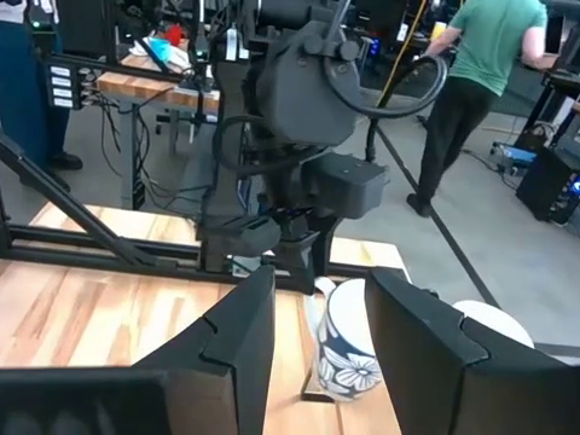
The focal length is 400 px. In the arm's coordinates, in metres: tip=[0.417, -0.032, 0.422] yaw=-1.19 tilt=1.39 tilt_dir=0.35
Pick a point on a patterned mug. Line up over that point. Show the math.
Patterned mug: pixel (346, 344)
Spot straight below the gripper: below the image
Offset right in the image ~ 0.069 m
Offset up in the image ~ 0.147 m
Image right, in the arm's axes = (cos(yaw), sin(yaw)) = (cos(-1.19), sin(-1.19)) = (0.372, -0.928)
Image up, in the arm's axes = (-sin(yaw), cos(yaw)) = (0.928, 0.372)
Move = offset right * image right + offset up * image up = 0.069 * (0.372, -0.928) + 0.147 * (0.928, 0.372) = (0.162, -0.009) m
New position = tip + move = (0.417, -0.032) + (0.162, -0.009) = (0.579, -0.041) m
Length of the move = sqrt(0.162**2 + (-0.009)**2) = 0.162 m
Lined up before the move (within 0.02 m)? 0.162 >= 0.02, so no
